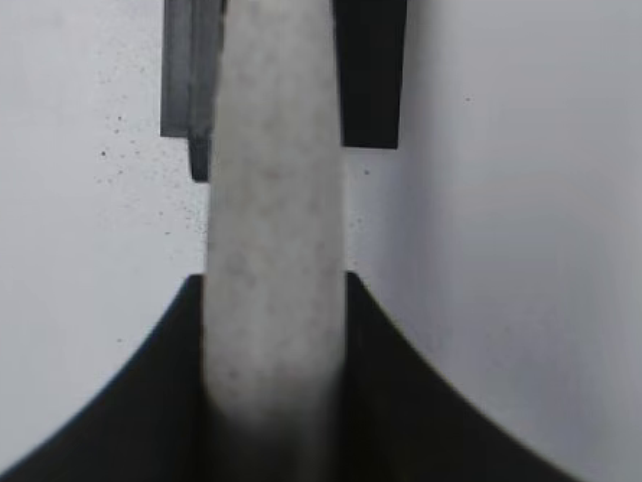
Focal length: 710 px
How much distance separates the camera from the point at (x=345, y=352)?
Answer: Approx. 0.096 metres.
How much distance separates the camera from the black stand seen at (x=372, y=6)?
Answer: Approx. 0.221 metres.
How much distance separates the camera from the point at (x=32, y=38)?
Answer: Approx. 0.226 metres.
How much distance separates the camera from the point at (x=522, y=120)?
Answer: Approx. 0.233 metres.
